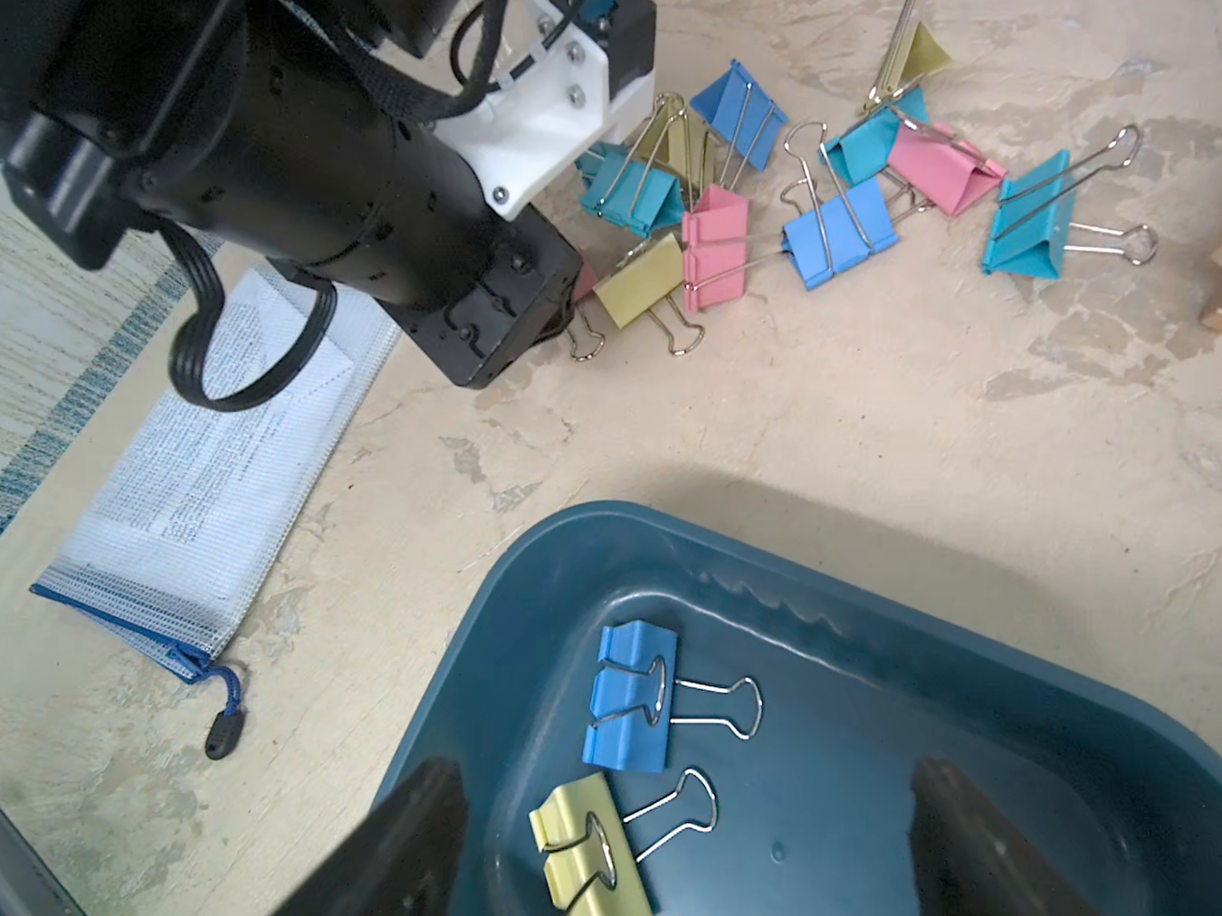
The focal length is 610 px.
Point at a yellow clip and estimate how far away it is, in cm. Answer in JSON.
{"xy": [593, 863], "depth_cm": 21.7}
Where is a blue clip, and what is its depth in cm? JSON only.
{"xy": [630, 711], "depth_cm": 23.4}
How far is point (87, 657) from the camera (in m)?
0.35
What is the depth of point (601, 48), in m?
0.22
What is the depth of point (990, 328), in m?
0.29
